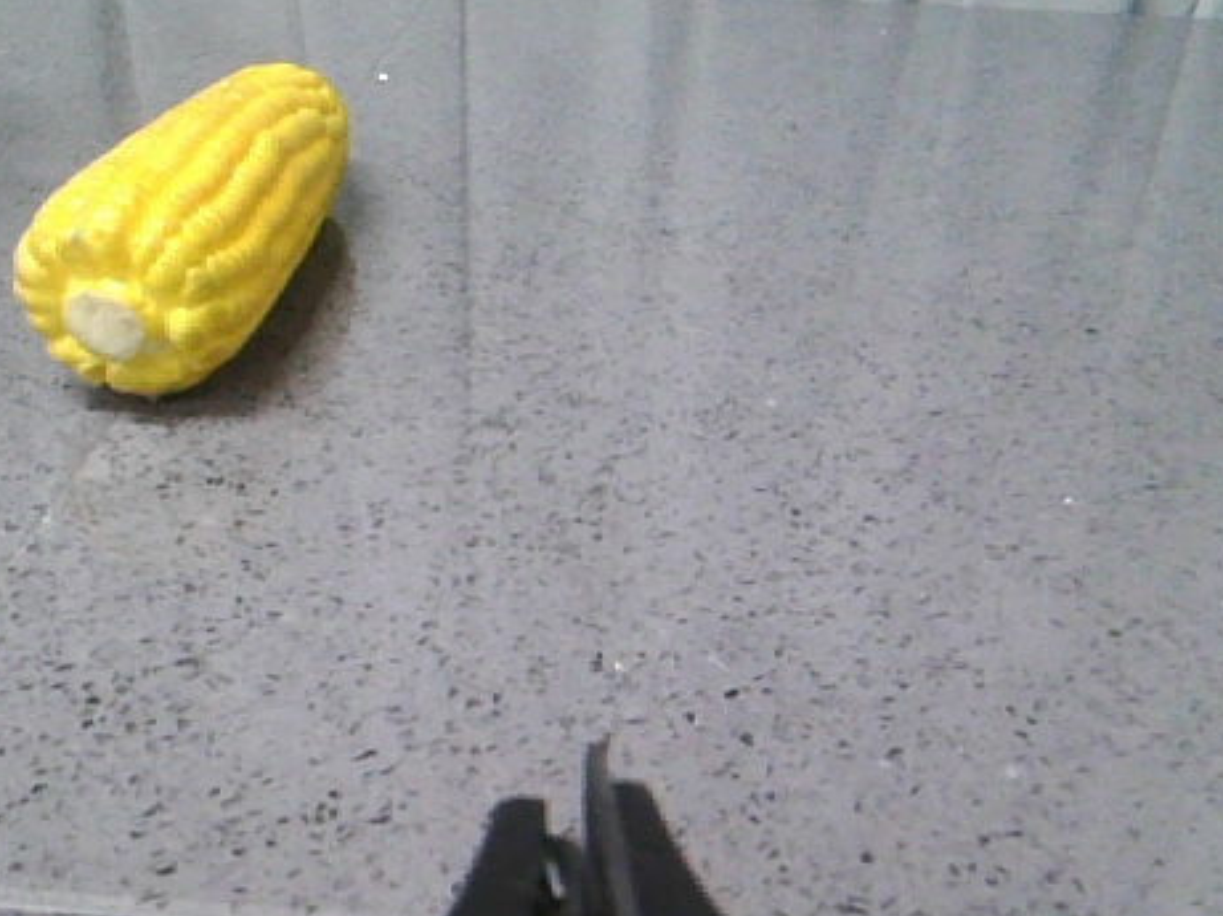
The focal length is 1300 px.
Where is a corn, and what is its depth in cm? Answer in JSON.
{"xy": [187, 192], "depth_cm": 28.8}
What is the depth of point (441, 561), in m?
0.251
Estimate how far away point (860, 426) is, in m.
0.302
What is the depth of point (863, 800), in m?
0.201
